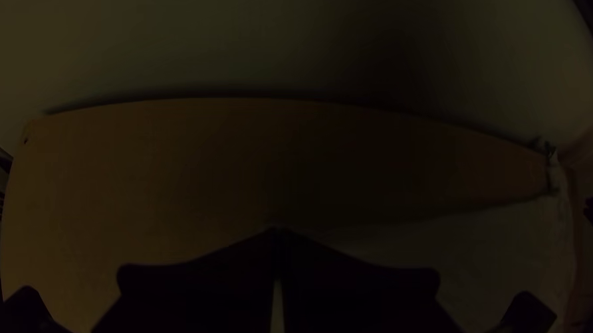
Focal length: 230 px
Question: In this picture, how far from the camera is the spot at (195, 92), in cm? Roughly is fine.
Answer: 16cm

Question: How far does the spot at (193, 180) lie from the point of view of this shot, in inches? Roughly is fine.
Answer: 5in

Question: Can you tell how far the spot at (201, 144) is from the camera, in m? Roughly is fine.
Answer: 0.13m

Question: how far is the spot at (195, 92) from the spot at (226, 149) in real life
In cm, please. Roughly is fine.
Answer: 7cm

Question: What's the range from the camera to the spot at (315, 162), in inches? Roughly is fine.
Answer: 5in

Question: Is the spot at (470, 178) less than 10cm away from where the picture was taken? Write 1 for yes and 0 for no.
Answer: 0

